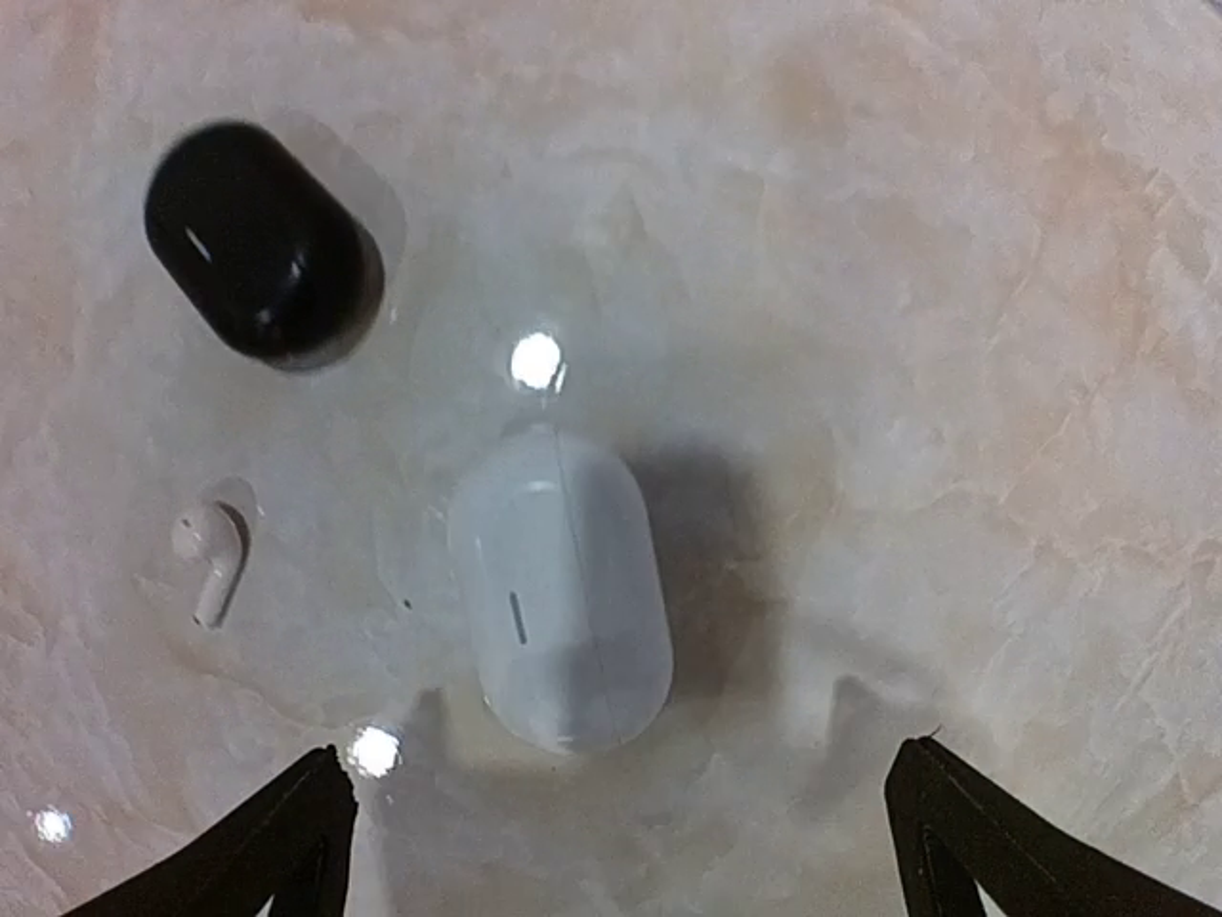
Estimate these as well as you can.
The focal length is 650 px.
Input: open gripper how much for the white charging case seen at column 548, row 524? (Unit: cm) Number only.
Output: 4.3
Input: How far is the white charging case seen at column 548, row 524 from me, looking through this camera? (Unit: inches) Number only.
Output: 5.5
